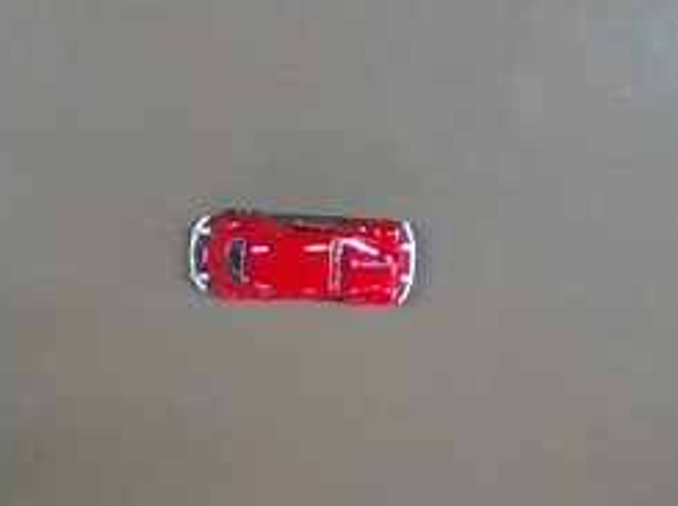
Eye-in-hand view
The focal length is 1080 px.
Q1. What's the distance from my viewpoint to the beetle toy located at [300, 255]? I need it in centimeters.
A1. 54.9 cm.

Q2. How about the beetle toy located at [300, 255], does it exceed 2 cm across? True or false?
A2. True.

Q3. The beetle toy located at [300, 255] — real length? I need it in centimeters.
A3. 12.1 cm.

